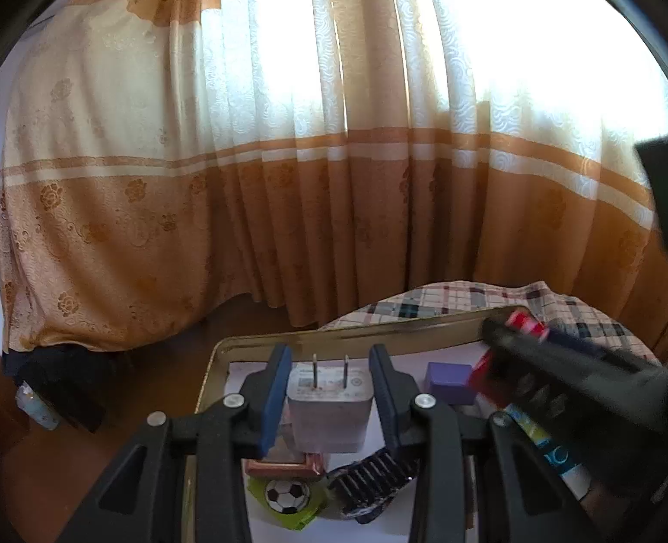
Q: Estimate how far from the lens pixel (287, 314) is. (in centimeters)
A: From the lens, pixel (287, 314) is about 112 cm away.
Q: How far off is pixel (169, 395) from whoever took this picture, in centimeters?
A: The image puts pixel (169, 395) at a depth of 81 cm.
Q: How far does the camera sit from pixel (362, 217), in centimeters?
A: Pixel (362, 217) sits 61 cm from the camera.
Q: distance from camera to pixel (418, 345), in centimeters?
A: The depth of pixel (418, 345) is 22 cm.
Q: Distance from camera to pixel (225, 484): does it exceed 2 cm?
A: yep
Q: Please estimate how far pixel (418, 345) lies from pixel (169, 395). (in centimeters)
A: Straight-line distance, pixel (418, 345) to pixel (169, 395): 103 cm.
